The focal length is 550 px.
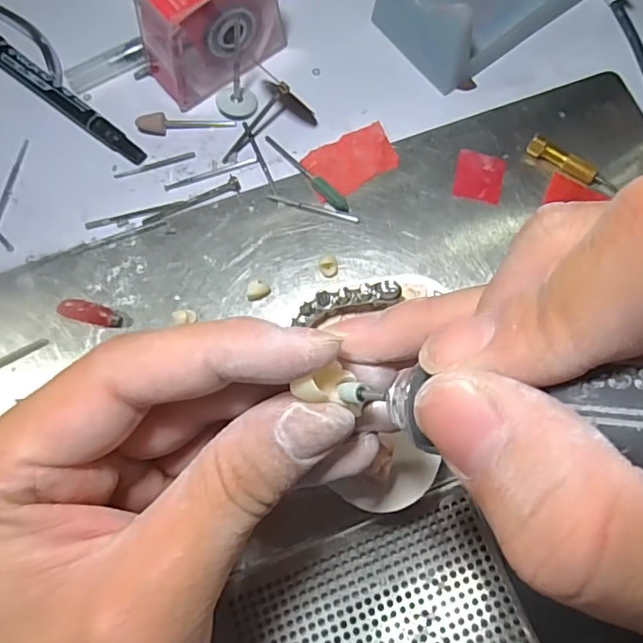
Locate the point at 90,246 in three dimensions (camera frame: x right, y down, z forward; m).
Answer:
(-0.102, -0.035, 0.258)

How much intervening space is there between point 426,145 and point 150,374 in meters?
0.183

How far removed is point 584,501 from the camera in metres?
0.074

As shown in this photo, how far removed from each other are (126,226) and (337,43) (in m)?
0.139

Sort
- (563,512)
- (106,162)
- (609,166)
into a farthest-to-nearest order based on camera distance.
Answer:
(106,162) > (609,166) > (563,512)

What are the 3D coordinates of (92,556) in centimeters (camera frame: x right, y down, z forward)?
(-4.9, 5.0, 13.2)

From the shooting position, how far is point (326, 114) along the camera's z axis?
0.265 m

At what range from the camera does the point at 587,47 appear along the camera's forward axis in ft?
0.863

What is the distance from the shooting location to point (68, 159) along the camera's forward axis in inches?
10.65

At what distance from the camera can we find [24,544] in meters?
0.130

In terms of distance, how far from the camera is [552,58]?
10.32 inches

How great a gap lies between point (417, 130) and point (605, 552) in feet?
0.730

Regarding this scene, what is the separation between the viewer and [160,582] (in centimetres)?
12.5

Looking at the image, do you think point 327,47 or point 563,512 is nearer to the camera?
point 563,512

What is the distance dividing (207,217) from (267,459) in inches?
6.00

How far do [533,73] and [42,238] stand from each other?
0.814 ft

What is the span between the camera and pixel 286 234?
9.91 inches

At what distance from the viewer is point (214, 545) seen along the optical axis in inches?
5.11

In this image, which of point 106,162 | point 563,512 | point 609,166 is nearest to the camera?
point 563,512

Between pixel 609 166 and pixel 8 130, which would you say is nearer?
pixel 609 166

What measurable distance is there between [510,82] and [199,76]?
6.12 inches

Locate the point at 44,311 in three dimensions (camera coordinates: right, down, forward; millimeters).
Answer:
(-117, -6, 251)

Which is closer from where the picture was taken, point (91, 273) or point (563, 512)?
point (563, 512)
